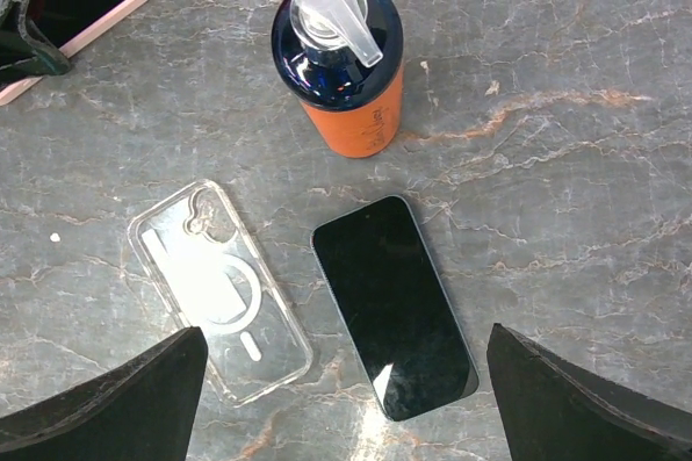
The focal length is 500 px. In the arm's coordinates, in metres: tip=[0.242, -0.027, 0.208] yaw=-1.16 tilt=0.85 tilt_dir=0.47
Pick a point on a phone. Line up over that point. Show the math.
Phone: at (377, 267)
Spot straight below the gripper: (370, 295)
Gap right in the picture ≈ 0.005 m
Gap up in the picture ≈ 0.020 m
Picture right, in the arm's axes = (cos(yaw), sin(yaw)) = (cos(-1.16), sin(-1.16)) = (0.399, -0.917)
Picture up, in the arm's axes = (-sin(yaw), cos(yaw)) = (0.917, 0.399)
Move = gap right × picture right + gap up × picture up = 0.005 × (0.399, -0.917) + 0.020 × (0.917, 0.399) = (0.020, 0.003) m
New position = tip + move = (0.242, -0.027) + (0.020, 0.003) = (0.262, -0.024) m
Length of the move = √(0.020² + 0.003²) = 0.02022 m
Lined up to begin with (within 0.02 m)? 0.02022 ≥ 0.02, so no
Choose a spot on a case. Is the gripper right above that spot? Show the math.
Case: at (200, 256)
Spot straight below the gripper: (370, 295)
Gap right in the picture ≈ -0.120 m
Gap up in the picture ≈ 0.029 m
Picture right, in the arm's axes = (cos(yaw), sin(yaw)) = (cos(-1.16), sin(-1.16)) = (0.399, -0.917)
Picture up, in the arm's axes = (-sin(yaw), cos(yaw)) = (0.917, 0.399)
Move = gap right × picture right + gap up × picture up = -0.120 × (0.399, -0.917) + 0.029 × (0.917, 0.399) = (-0.021, 0.122) m
New position = tip + move = (0.242, -0.027) + (-0.021, 0.122) = (0.221, 0.095) m
Length of the move = √((-0.021)² + 0.122²) = 0.124 m
Lined up (within 0.02 m)? 0.124 ≥ 0.02, so no
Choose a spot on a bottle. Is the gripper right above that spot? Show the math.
Bottle: at (357, 95)
Spot straight below the gripper: (370, 295)
Gap right in the picture ≈ 0.000 m
Gap up in the picture ≈ 0.093 m
Picture right, in the arm's axes = (cos(yaw), sin(yaw)) = (cos(-1.16), sin(-1.16)) = (0.399, -0.917)
Picture up, in the arm's axes = (-sin(yaw), cos(yaw)) = (0.917, 0.399)
Move = gap right × picture right + gap up × picture up = 0.000 × (0.399, -0.917) + 0.093 × (0.917, 0.399) = (0.085, 0.037) m
New position = tip + move = (0.242, -0.027) + (0.085, 0.037) = (0.327, 0.010) m
Length of the move = √(0.085² + 0.037²) = 0.093 m
Lined up (within 0.02 m)? 0.093 ≥ 0.02, so no
